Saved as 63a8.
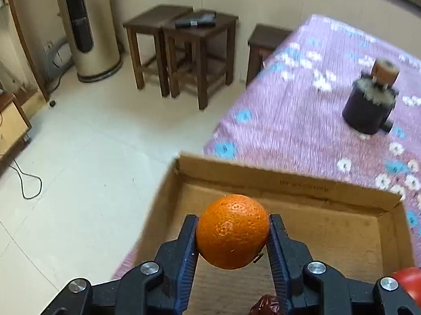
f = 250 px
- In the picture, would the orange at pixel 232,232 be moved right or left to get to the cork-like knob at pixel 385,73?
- Right.
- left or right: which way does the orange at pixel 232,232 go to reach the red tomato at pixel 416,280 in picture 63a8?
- Right.
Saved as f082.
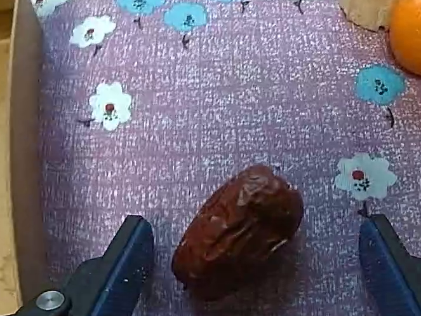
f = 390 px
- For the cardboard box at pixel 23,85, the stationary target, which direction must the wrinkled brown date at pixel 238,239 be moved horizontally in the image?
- Left.
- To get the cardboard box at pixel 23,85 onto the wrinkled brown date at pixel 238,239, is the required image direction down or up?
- Down.
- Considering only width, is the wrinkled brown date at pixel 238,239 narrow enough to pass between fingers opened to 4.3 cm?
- Yes.
